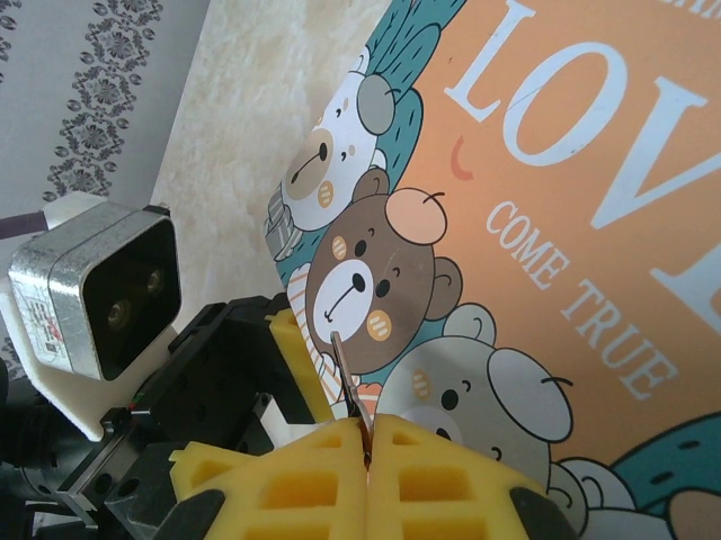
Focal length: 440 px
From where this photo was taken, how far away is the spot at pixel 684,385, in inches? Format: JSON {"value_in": 2.5}
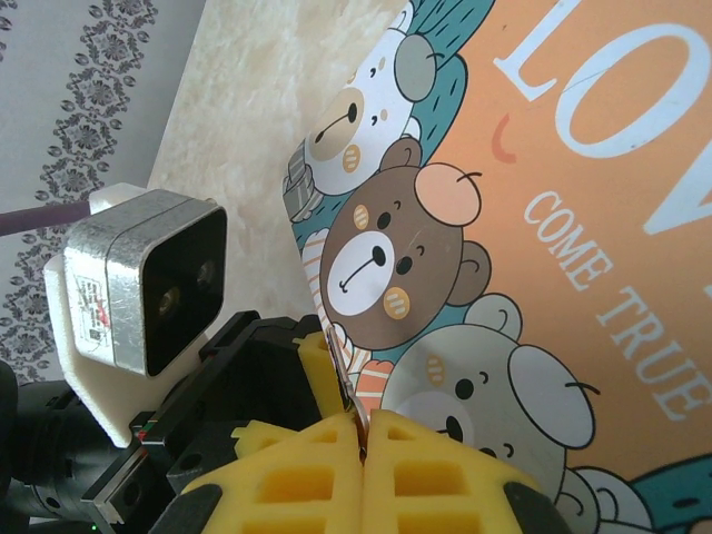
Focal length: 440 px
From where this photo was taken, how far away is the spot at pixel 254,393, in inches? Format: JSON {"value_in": 6.8}
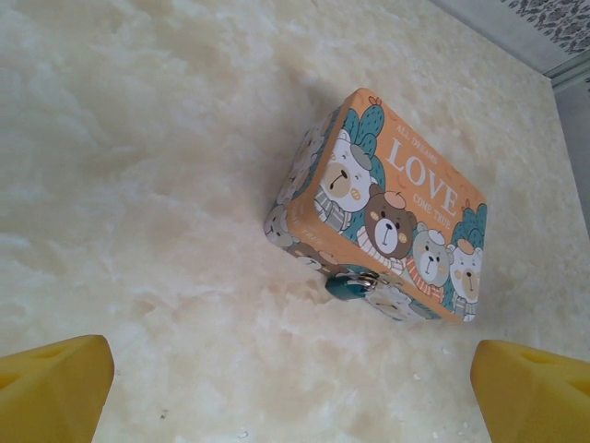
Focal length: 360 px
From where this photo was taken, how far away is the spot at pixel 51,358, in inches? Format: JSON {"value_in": 3.1}
